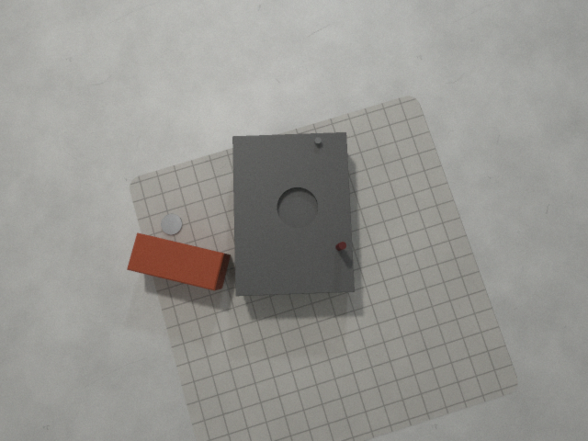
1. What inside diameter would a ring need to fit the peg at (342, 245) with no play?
0.7 centimetres
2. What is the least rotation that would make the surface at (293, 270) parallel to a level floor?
0 deg
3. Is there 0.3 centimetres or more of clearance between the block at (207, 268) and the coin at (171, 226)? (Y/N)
Y
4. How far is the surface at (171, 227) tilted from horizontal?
0 deg
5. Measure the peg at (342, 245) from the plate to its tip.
2.9 centimetres
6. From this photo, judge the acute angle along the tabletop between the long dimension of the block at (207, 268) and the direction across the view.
13 deg
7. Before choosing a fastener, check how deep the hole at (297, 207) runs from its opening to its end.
0.7 centimetres
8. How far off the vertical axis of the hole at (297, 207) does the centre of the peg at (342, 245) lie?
5.4 centimetres
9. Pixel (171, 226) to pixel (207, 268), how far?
7.7 centimetres
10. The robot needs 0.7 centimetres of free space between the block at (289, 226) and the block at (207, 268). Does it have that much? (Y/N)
Y
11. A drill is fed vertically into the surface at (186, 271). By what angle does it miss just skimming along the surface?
90 deg
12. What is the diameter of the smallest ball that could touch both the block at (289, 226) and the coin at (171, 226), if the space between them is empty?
6.1 centimetres
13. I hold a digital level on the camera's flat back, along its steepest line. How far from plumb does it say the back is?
83 deg
